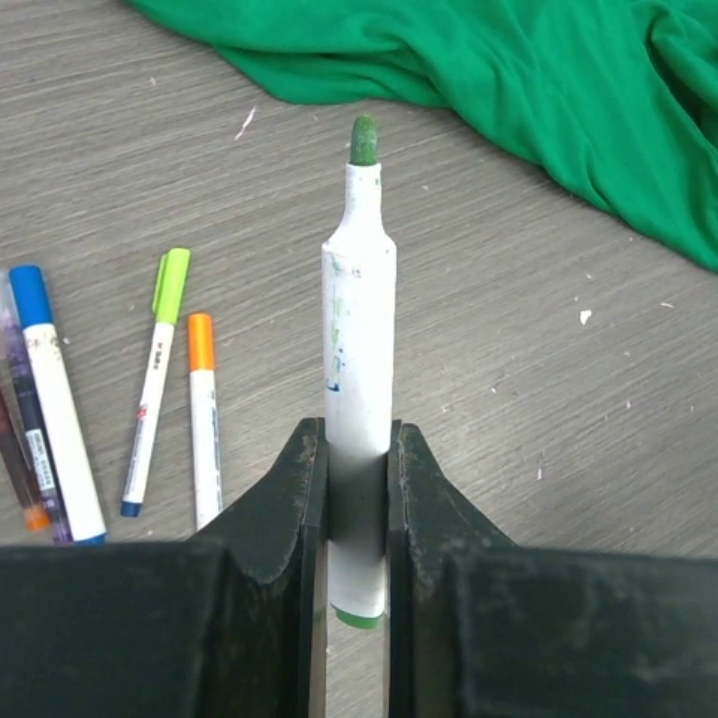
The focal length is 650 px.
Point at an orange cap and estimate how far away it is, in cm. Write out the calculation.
Location: (201, 322)
Endpoints: (201, 313), (201, 368)
Size in pixels = 368 − 313 = 55 px
Real size ≈ 2.9 cm
Distance = focal length × real size / size in pixels = 650 × 2.9 / 55 = 34.3 cm
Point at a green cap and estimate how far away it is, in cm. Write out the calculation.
Location: (169, 284)
Endpoints: (163, 322), (177, 249)
Size in pixels = √((177 − 163)² + (322 − 249)²) = 74 px
Real size ≈ 4.0 cm
Distance = focal length × real size / size in pixels = 650 × 4.0 / 74 = 35.1 cm
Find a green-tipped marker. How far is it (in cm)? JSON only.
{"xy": [364, 148], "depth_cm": 9.8}
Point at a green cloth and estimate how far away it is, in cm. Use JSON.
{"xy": [633, 93], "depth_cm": 43.5}
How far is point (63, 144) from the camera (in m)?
0.34
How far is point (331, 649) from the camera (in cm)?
34.2
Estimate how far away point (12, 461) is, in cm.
30.9
